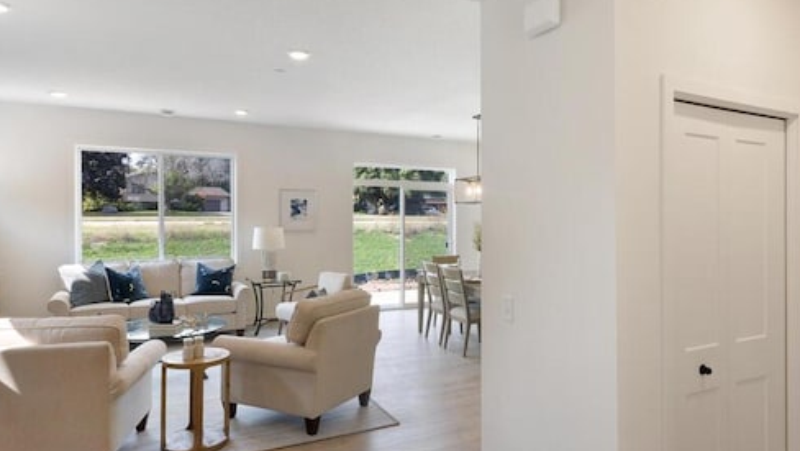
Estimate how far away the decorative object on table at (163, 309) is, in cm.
479.7
